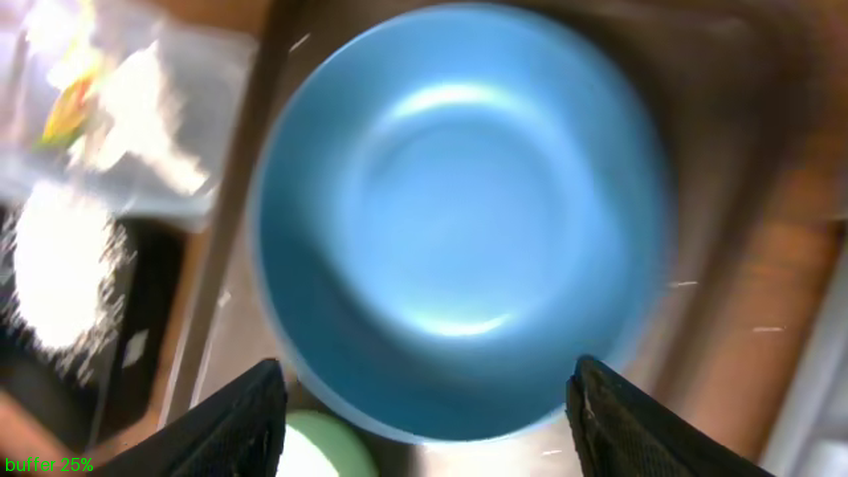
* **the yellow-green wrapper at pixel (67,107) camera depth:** 0.325m.
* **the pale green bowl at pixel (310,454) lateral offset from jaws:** 0.059m left.
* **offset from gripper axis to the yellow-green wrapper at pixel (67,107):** 0.272m left; 0.026m up.
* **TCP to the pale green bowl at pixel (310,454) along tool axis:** 0.088m.
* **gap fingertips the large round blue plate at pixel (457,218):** 0.152m.
